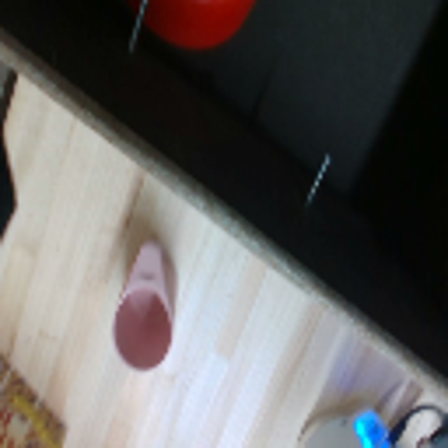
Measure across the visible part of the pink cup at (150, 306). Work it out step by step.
Real size ≈ 6.6 cm
Endpoints: (120, 306), (169, 306)
Size in the image = 169 - 120 = 49 px
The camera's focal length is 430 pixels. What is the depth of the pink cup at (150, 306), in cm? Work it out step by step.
Depth = focal length · real size / size in the image = 430 · 6.6 / 49 = 57.9 cm
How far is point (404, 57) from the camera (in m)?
0.36
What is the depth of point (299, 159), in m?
0.38
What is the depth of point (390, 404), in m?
0.64
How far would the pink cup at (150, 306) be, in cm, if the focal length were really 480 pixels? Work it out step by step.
Depth = focal length · real size / size in the image = 480 · 6.6 / 49 = 64.7 cm
